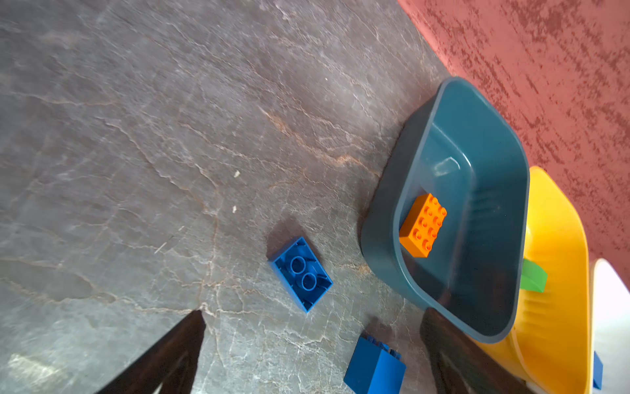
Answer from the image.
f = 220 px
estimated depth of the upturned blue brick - 18 cm.
